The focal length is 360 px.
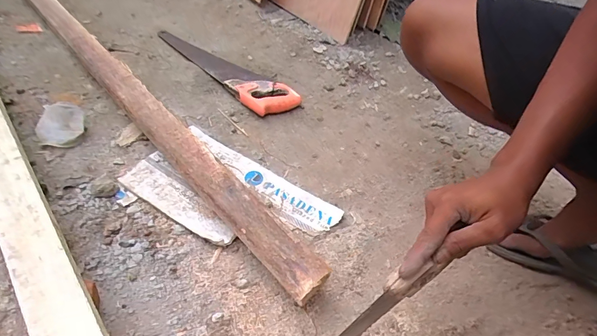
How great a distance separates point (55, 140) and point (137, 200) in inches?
9.07

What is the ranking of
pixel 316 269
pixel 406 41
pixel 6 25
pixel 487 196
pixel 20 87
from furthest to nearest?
pixel 6 25
pixel 20 87
pixel 406 41
pixel 316 269
pixel 487 196

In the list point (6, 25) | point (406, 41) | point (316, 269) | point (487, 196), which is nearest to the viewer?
point (487, 196)

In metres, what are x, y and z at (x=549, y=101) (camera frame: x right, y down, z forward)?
(0.249, -0.066, 0.361)

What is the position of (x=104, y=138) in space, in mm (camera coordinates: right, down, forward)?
(-389, -60, 728)

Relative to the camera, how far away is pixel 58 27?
3.307ft

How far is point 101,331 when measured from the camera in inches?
13.98

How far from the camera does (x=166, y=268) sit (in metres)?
0.53

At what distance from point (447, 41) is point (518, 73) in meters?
0.10

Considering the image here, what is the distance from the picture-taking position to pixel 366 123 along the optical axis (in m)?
0.81

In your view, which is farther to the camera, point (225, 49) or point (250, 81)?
point (225, 49)

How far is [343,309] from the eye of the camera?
49.8cm

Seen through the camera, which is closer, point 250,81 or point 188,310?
point 188,310

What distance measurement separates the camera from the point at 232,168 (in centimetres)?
65.7

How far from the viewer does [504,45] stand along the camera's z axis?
0.47 m

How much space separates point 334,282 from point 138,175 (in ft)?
1.28

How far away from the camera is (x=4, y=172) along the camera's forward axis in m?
0.51

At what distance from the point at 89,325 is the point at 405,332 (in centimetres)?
37.5

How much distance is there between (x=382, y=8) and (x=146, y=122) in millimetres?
751

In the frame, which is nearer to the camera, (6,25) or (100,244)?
(100,244)

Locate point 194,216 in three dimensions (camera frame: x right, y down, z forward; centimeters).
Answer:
(-16.9, 8.0, 59.1)

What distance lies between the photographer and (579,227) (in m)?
0.54

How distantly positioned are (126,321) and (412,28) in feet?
1.84
